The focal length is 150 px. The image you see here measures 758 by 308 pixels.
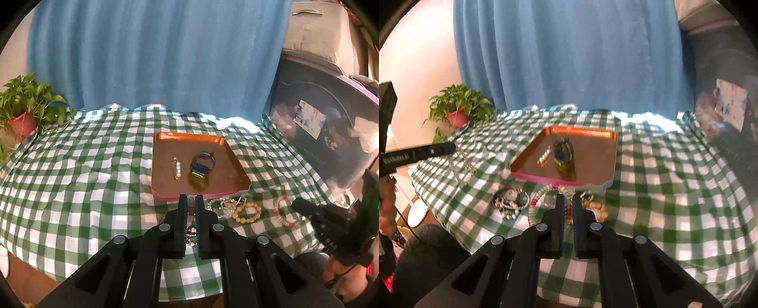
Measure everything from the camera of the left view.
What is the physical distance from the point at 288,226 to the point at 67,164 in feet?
2.05

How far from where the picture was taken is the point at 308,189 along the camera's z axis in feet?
1.29

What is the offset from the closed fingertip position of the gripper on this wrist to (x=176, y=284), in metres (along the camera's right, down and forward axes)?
(-0.023, 0.171, 0.046)

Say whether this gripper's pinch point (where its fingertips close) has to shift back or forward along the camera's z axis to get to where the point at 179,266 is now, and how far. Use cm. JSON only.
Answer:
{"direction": "forward", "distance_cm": 7.4}

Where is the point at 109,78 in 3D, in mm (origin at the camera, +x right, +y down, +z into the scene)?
(-354, -360, 492)

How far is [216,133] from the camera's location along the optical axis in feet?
1.86

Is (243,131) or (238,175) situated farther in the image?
(243,131)

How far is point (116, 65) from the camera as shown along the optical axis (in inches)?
18.04

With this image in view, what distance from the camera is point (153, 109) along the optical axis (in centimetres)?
62.8

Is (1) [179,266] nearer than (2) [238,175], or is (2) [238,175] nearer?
(1) [179,266]

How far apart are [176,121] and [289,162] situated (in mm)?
503

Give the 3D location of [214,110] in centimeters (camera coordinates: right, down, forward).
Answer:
(11.2, -22.3, 62.8)

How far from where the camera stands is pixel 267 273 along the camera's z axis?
3.8cm

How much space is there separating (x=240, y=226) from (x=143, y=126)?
0.46 metres

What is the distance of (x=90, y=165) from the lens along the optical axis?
1.095 ft

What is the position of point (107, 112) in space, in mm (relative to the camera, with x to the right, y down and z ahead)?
(-376, -221, 563)

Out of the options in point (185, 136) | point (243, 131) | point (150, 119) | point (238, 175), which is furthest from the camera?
point (243, 131)

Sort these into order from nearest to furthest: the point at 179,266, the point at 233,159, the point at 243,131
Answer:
the point at 179,266
the point at 233,159
the point at 243,131

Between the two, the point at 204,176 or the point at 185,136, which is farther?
the point at 185,136

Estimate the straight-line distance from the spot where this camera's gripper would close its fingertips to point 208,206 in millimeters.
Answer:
196

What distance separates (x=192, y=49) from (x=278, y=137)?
558mm

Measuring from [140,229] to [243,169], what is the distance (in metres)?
0.31

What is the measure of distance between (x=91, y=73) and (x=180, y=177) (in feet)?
1.81

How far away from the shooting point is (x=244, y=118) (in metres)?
0.69

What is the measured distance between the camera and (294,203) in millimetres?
178

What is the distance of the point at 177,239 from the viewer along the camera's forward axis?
0.07 meters

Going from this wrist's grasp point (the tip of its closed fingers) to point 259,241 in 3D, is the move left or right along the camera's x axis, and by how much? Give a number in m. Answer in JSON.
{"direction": "right", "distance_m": 0.034}
